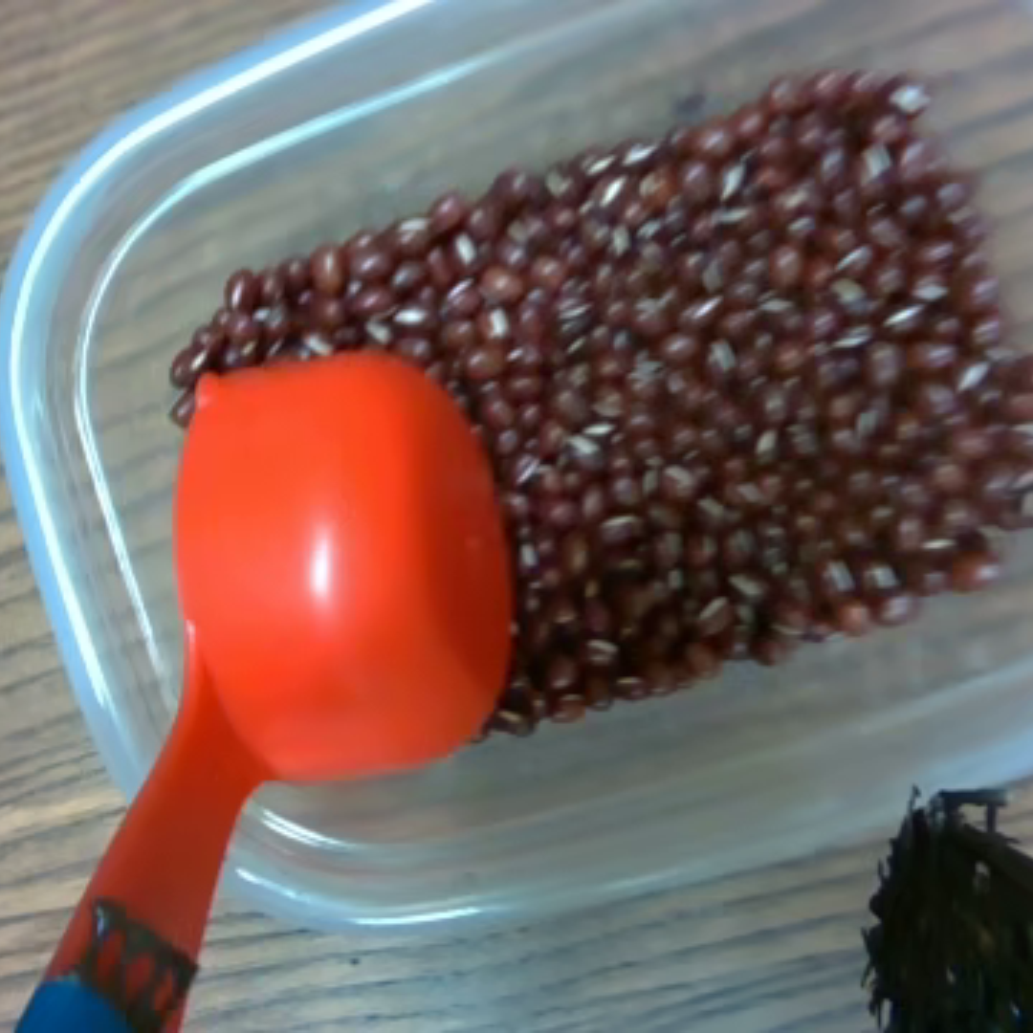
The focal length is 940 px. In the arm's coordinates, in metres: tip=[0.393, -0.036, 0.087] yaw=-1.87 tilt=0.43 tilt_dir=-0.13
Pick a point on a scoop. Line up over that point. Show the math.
Scoop: at (342, 569)
Spot straight below the gripper: (468, 714)
Error right in the picture ≈ -0.014 m
Error up in the picture ≈ 0.028 m
Picture right, in the arm's axes = (cos(yaw), sin(yaw)) = (cos(-1.87), sin(-1.87)) = (-0.295, -0.956)
Picture up, in the arm's axes = (-sin(yaw), cos(yaw)) = (0.956, -0.295)
Move = error right * picture right + error up * picture up = -0.014 * (-0.295, -0.956) + 0.028 * (0.956, -0.295) = (0.031, 0.005) m
New position = tip + move = (0.393, -0.036) + (0.031, 0.005) = (0.424, -0.031) m
Distance to move = sqrt(0.031^2 + 0.005^2) = 0.031 m
Lined up to begin with (within 0.02 m)? 0.031 >= 0.02, so no
